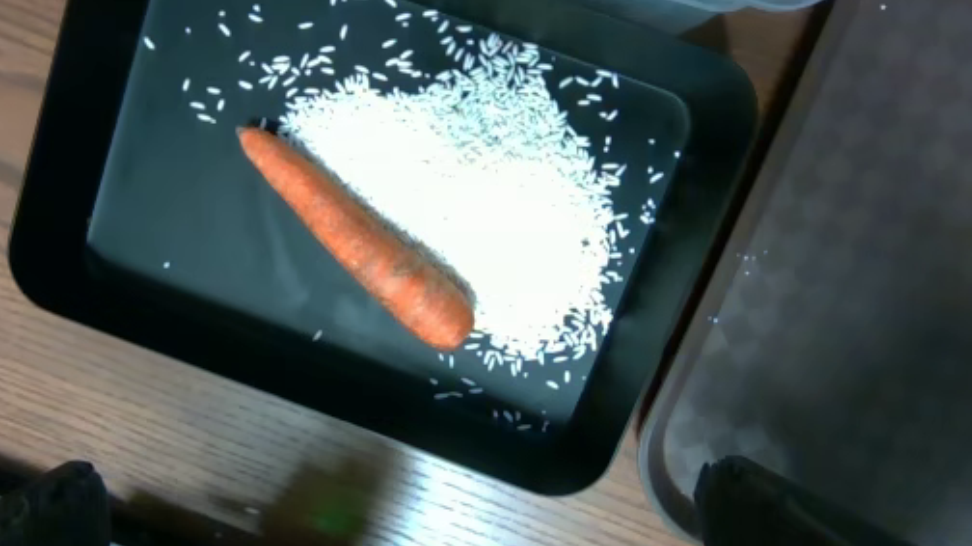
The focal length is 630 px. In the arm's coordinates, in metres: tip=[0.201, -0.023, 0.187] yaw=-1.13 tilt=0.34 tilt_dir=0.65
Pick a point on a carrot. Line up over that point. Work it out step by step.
Carrot: at (417, 292)
Going straight down, the gripper lands at: (425, 300)
Offset right in the picture ~ -0.004 m
Offset up in the picture ~ 0.003 m
Picture right, in the arm's axes = (cos(yaw), sin(yaw)) = (cos(-1.13), sin(-1.13)) = (0.427, -0.904)
Picture up, in the arm's axes = (-sin(yaw), cos(yaw)) = (0.904, 0.427)
Move = offset right * picture right + offset up * picture up = -0.004 * (0.427, -0.904) + 0.003 * (0.904, 0.427) = (0.001, 0.005) m
New position = tip + move = (0.201, -0.023) + (0.001, 0.005) = (0.202, -0.018) m
Length of the move = sqrt(0.001**2 + 0.005**2) = 0.005 m
Lined up already (within 0.02 m)? 0.005 < 0.02, so yes
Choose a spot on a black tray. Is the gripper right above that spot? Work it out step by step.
Black tray: at (91, 269)
Going straight down, the gripper lands at: (425, 300)
Offset right in the picture ~ -0.164 m
Offset up in the picture ~ 0.007 m
Picture right, in the arm's axes = (cos(yaw), sin(yaw)) = (cos(-1.13), sin(-1.13)) = (0.427, -0.904)
Picture up, in the arm's axes = (-sin(yaw), cos(yaw)) = (0.904, 0.427)
Move = offset right * picture right + offset up * picture up = -0.164 * (0.427, -0.904) + 0.007 * (0.904, 0.427) = (-0.064, 0.151) m
New position = tip + move = (0.201, -0.023) + (-0.064, 0.151) = (0.137, 0.128) m
Length of the move = sqrt((-0.064)**2 + 0.151**2) = 0.164 m
Lined up (within 0.02 m)? 0.164 >= 0.02, so no
